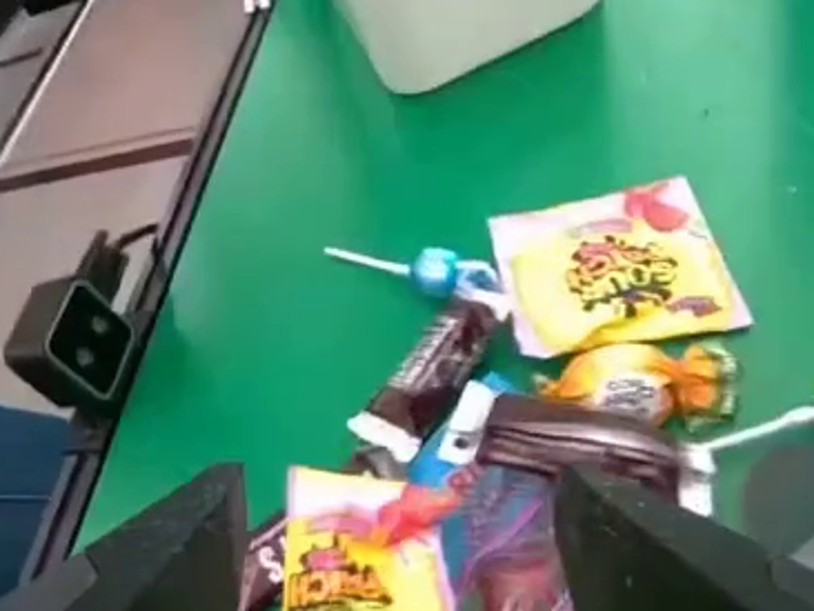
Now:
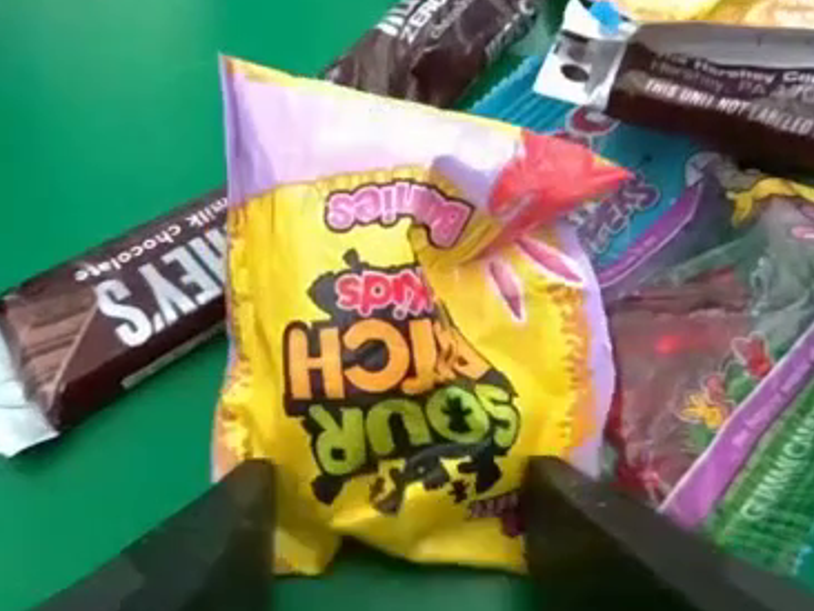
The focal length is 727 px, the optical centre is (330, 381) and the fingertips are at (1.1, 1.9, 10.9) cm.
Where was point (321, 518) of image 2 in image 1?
out of view
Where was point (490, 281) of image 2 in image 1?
[396, 553]
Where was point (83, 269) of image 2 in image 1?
[253, 541]
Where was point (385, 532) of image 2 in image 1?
out of view
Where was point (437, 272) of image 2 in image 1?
[364, 550]
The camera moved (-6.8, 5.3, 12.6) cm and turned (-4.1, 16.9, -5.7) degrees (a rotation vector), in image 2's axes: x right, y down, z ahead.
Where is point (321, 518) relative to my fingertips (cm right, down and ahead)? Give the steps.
Match in image 1: out of view, so can't triangulate
Depth by eye ~ 10.3 cm
Right of the camera = (x - centre x) * depth / focal length = (321 - 330) * 10.3 / 727 = -0.1 cm
Down from the camera = (y - centre y) * depth / focal length = (518 - 381) * 10.3 / 727 = 1.9 cm
Offset = (right, down, depth) - fingertips = (-0.1, 1.9, 10.3) - (1.1, 1.9, 10.9) = (-1.2, 0.0, -0.6) cm
Between the fingers? yes
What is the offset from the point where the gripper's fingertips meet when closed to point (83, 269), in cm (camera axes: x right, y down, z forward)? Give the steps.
Match in image 1: (253, 541)
Lens distortion: small
Without the rotation = (253, 541) rotated by (4.1, -16.9, 5.7) degrees = (11, 478)
Parallax in y = 478 - 269 = 209 px
Pixels from centre = 478 - 381 = 97 px
Depth = (focal length * move down - pixels from centre * move ahead) / parallax = (727 * 5.3 - 97 * 12.6) / 209 = (3853.1 - 1222.2) / 209 = 2630.9 / 209 = 12.6 cm
Right of the camera = (x - centre x) * depth / focal length = (83 - 330) * 12.6 / 727 = -4.3 cm
Down from the camera = (y - centre y) * depth / focal length = (269 - 381) * 12.6 / 727 = -1.9 cm
Offset = (right, down, depth) - fingertips = (-4.3, -1.9, 12.6) - (1.1, 1.9, 10.9) = (-5.4, -3.8, 1.7) cm
Between the fingers? no
